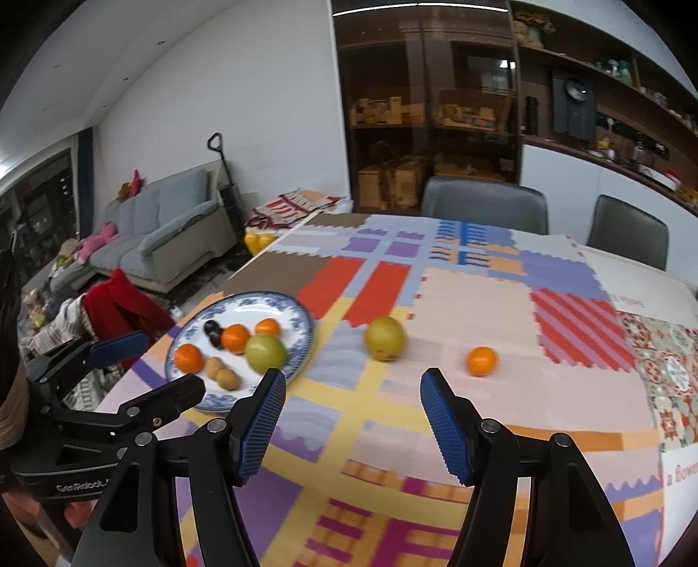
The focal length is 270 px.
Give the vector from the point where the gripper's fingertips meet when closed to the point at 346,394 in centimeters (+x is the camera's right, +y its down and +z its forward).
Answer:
(-0.9, 6.1, 14.1)

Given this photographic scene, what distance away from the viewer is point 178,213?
1905 millimetres

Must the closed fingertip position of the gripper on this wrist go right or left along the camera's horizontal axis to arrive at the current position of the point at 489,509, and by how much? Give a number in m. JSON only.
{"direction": "right", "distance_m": 0.031}

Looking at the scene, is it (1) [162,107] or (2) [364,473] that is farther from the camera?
(1) [162,107]

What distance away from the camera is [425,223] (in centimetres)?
63.0

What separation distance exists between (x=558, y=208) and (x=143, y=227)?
134.23 inches

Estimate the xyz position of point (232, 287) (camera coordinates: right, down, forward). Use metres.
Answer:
(-0.222, -0.024, 0.459)

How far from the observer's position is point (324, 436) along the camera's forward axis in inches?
9.12

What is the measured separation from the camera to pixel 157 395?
96mm

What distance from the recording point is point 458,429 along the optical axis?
7.4 cm

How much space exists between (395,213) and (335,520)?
4.461 ft

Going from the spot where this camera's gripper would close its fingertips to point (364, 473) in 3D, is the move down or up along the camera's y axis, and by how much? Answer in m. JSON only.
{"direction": "down", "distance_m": 0.113}

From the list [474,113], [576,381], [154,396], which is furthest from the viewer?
[474,113]

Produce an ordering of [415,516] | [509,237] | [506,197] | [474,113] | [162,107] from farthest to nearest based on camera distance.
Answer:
[162,107] > [474,113] > [506,197] > [509,237] > [415,516]

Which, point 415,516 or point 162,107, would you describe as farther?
point 162,107

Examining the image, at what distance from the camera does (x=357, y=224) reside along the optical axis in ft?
2.14

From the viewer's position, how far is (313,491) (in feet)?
0.61

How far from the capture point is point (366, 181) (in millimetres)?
1318

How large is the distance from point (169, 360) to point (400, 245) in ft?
1.53

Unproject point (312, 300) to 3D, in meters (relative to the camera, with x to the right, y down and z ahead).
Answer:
(-0.062, -0.001, 0.409)

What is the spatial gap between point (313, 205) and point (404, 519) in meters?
1.51

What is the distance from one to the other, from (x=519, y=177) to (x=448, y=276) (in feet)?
2.81

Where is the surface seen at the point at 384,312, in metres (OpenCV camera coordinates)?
(0.044, 0.017, 0.371)

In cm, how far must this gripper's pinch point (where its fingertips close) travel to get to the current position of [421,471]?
14.2

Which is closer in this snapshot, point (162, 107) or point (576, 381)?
point (576, 381)

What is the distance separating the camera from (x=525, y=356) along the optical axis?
27.8 centimetres

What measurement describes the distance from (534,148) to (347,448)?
1179 mm
